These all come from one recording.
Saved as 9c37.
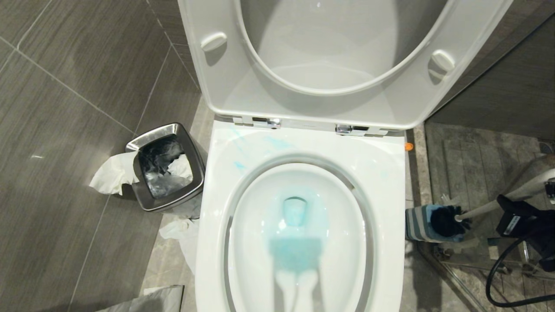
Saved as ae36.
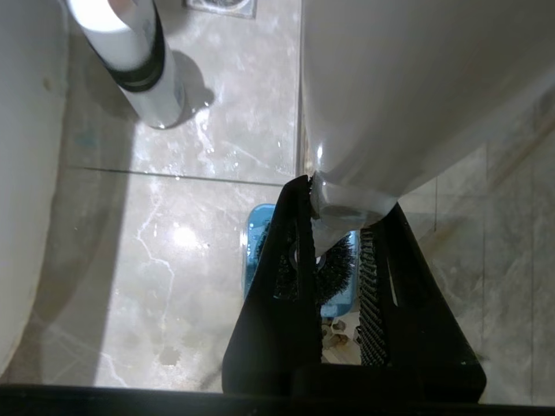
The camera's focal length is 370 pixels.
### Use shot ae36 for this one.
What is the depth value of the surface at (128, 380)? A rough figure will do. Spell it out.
Four hundred seventy-four millimetres

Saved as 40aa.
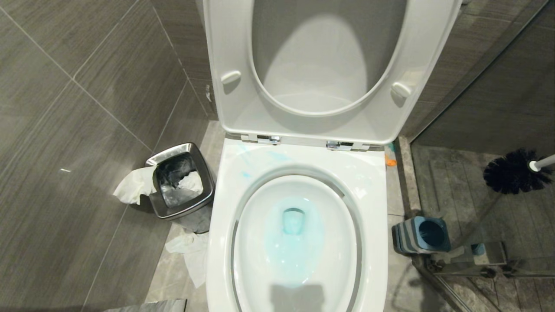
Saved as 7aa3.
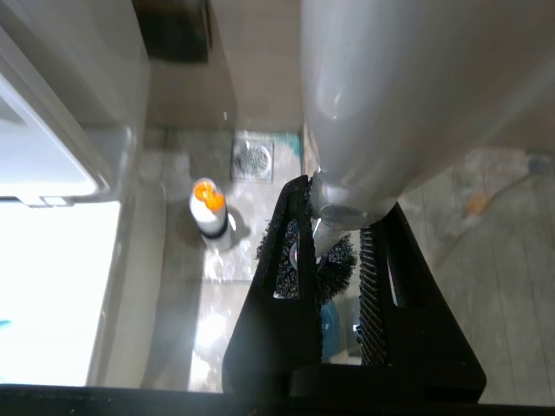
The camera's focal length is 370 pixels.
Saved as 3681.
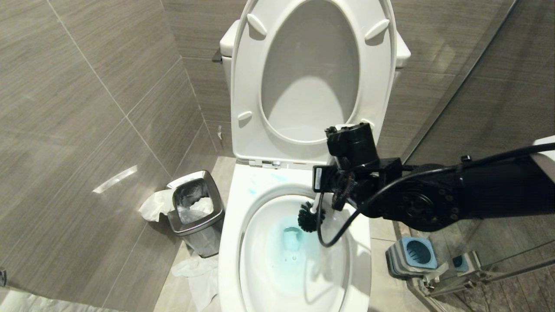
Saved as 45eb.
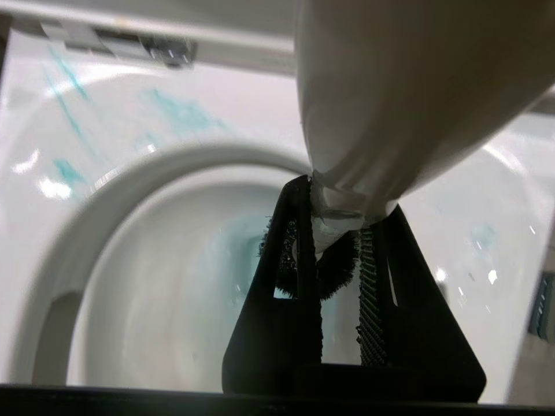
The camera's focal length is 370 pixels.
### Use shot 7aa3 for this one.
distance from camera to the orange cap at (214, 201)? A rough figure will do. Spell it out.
Six hundred millimetres

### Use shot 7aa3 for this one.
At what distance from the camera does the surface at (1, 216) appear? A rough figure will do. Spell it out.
Four hundred four millimetres

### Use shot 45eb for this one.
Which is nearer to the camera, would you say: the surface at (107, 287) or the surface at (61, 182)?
The surface at (61, 182)

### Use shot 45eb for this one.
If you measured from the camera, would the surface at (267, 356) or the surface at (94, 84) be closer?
The surface at (267, 356)

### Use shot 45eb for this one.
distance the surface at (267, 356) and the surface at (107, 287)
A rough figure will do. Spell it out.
Three hundred four millimetres

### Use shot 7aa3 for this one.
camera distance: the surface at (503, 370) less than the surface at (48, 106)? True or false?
False

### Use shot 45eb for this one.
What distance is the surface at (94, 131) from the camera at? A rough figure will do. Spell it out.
Two hundred fifty-seven millimetres

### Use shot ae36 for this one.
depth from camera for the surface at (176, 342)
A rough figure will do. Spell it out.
Four hundred eighty-seven millimetres

